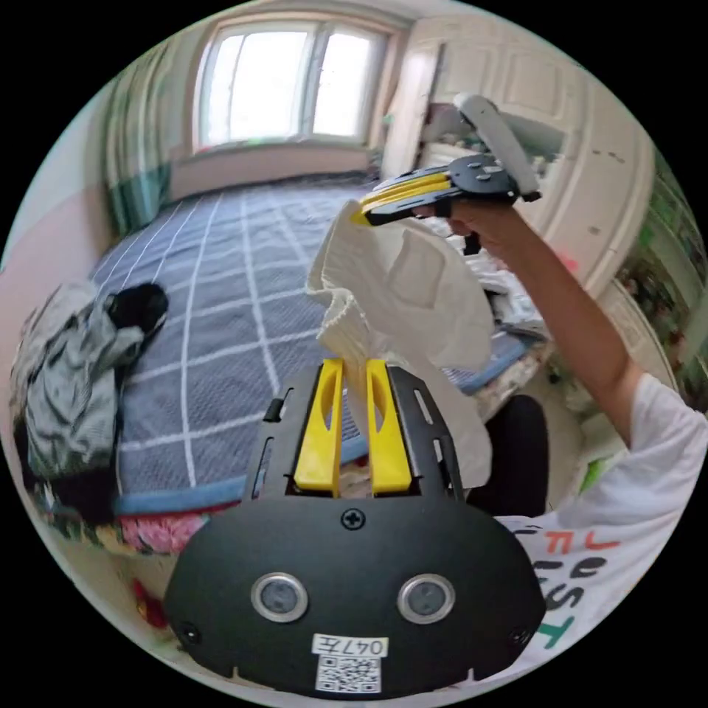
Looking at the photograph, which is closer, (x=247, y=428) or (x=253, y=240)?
(x=247, y=428)

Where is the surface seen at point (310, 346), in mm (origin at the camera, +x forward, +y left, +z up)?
(408, 92, 23)

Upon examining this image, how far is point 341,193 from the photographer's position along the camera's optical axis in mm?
1214

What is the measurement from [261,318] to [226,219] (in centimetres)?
78.6

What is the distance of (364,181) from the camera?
1.444m

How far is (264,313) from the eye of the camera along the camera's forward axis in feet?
1.451

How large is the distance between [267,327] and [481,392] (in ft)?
1.639

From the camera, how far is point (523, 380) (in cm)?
47.8

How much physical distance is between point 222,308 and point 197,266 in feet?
0.880

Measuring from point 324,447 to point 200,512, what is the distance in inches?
12.27

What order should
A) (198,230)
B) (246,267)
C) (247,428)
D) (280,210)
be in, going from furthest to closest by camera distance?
1. (280,210)
2. (198,230)
3. (246,267)
4. (247,428)

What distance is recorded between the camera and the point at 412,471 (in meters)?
0.064

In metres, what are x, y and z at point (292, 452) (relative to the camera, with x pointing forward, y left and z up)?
(0.069, 0.023, -0.034)

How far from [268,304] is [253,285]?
3.92 inches

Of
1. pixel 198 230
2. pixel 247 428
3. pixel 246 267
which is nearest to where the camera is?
pixel 247 428

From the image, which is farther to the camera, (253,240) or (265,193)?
(265,193)

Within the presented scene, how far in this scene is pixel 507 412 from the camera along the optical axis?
0.406 meters

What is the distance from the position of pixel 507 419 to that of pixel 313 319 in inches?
19.93

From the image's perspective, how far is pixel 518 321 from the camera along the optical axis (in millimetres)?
536

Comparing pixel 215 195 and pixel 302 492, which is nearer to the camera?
pixel 302 492

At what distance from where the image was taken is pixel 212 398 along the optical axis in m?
0.299

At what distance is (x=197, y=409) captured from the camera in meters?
0.281

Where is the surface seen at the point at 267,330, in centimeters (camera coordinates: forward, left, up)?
(41.5, 18.8, 6.0)
